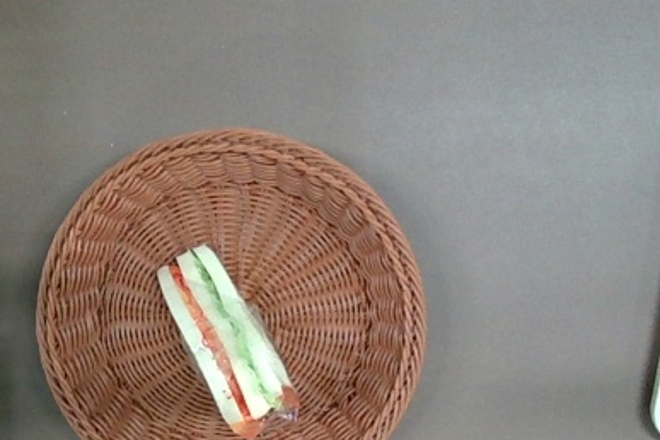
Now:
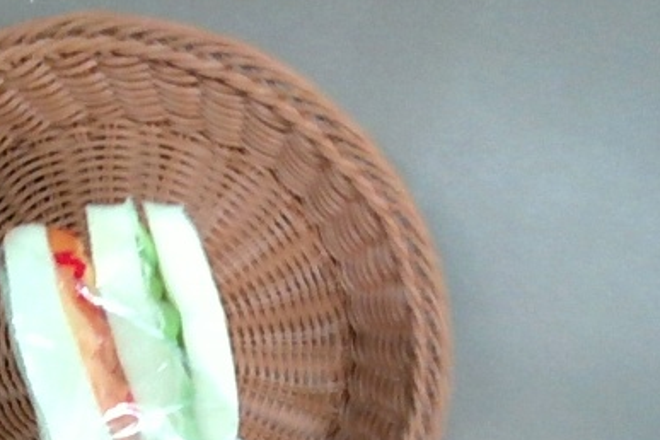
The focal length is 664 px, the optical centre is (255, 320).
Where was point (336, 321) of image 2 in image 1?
[346, 260]
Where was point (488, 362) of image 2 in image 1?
[451, 252]
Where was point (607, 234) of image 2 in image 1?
[493, 148]
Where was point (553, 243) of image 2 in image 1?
[461, 165]
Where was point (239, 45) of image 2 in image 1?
[234, 129]
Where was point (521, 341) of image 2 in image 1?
[466, 232]
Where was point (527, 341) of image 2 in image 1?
[471, 231]
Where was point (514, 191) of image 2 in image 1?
[424, 144]
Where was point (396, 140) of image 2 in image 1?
[342, 142]
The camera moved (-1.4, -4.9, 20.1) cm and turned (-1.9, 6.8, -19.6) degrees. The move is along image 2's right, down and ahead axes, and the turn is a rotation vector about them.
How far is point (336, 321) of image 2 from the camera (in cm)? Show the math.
In image 1: (346, 260)
Lens distortion: small
Without the rotation = (346, 260) rotated by (1.9, -6.8, 19.6) degrees = (287, 259)
Disparity in y = 259 - 321 = -62 px
Pixels from centre = 259 - 320 = -61 px
Depth = (focal length * move down - pixels from centre * move ahead) / disparity = (664 * (-4.9) - (-61) * 20.1) / (-62) = (-3253.6 - (-1226.1)) / (-62) = -2027.5 / (-62) = 32.7 cm
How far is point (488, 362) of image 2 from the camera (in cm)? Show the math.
In image 1: (451, 252)
Lens distortion: small
Without the rotation = (451, 252) rotated by (1.9, -6.8, 19.6) degrees = (384, 287)
Disparity in x = 384 - 488 = -104 px
Pixels from centre = 384 - 255 = 129 px
Depth = (focal length * move right - pixels from centre * move ahead) / disparity = (664 * (-1.4) - 129 * 20.1) / (-104) = (-929.6 - 2592.9) / (-104) = -3522.5 / (-104) = 33.9 cm
